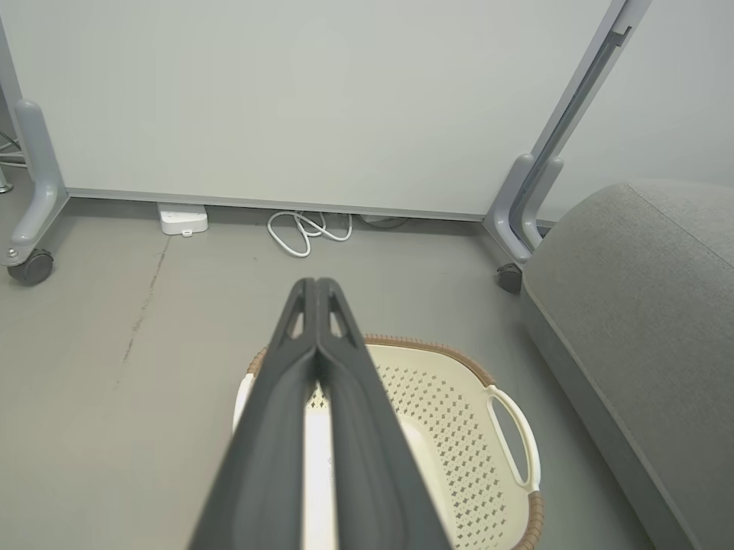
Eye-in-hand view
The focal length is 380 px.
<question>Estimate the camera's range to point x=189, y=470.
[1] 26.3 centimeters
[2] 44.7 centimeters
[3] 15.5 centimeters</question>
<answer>[2] 44.7 centimeters</answer>
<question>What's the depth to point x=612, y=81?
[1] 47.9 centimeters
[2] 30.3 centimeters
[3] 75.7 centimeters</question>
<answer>[3] 75.7 centimeters</answer>
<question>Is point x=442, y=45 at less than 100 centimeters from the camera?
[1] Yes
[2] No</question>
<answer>[1] Yes</answer>
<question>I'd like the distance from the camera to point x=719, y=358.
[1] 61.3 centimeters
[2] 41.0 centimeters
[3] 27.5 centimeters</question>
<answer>[2] 41.0 centimeters</answer>
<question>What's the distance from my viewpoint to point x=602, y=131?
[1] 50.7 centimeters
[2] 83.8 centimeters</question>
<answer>[2] 83.8 centimeters</answer>
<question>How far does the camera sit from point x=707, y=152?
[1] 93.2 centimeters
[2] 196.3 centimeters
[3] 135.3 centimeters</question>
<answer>[1] 93.2 centimeters</answer>
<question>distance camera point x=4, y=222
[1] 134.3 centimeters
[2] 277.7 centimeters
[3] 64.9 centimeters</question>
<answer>[3] 64.9 centimeters</answer>
